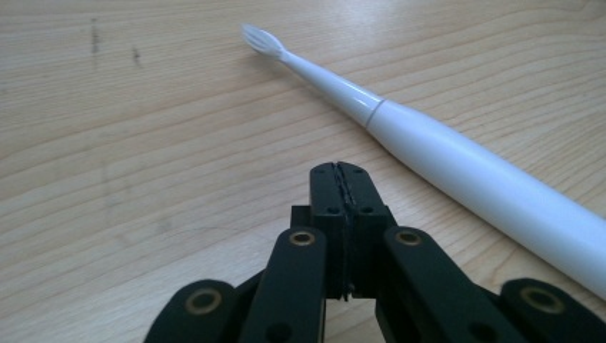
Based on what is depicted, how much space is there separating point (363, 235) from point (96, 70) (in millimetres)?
166

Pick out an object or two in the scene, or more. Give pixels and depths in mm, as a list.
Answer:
- toothbrush [430,147]: 132 mm

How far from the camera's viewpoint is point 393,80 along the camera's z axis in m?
0.17

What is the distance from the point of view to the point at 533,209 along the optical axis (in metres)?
0.12

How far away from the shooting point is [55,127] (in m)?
0.14

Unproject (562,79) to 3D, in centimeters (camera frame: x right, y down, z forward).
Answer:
(15.2, -5.3, 17.8)

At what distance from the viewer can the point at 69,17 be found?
0.18 m

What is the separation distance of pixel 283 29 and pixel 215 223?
0.407 ft

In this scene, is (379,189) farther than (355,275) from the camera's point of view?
Yes

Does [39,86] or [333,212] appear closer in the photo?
[333,212]

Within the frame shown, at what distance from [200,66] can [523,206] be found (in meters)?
0.17

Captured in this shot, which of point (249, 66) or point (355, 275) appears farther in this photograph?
point (249, 66)

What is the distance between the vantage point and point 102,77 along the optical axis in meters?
0.16

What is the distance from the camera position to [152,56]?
0.17m

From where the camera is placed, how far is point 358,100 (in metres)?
0.14

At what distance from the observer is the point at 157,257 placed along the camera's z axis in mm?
121

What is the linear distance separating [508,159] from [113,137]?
0.19m

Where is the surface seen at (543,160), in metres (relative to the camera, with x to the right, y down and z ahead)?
(0.120, -0.005, 0.152)
